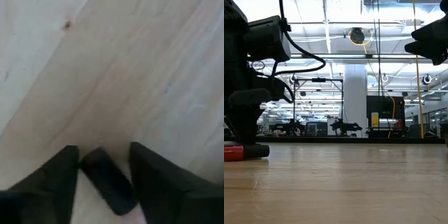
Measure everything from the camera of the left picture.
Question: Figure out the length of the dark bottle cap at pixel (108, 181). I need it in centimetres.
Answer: It's about 3.3 centimetres long.

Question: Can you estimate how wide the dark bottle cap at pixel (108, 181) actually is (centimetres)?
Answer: Probably around 1.4 centimetres.

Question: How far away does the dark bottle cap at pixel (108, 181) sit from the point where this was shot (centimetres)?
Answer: Maybe 9.1 centimetres.

